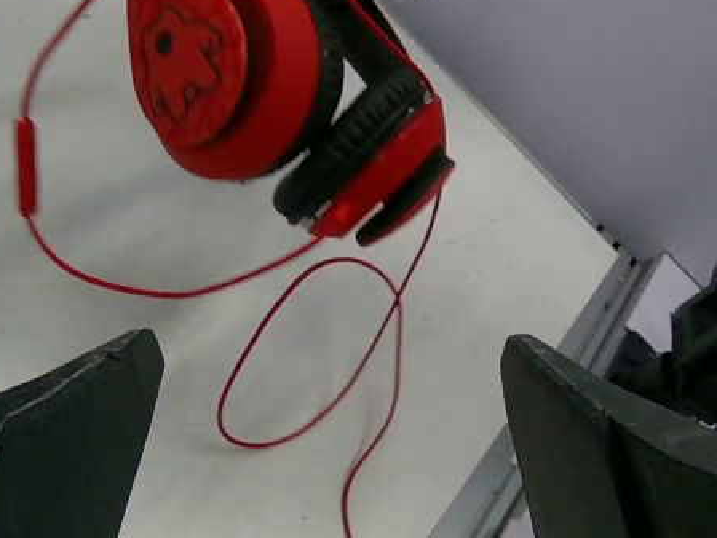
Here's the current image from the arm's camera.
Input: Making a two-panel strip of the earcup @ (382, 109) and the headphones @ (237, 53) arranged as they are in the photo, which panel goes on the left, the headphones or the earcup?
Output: The headphones.
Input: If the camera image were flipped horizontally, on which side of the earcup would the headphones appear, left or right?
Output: Right.
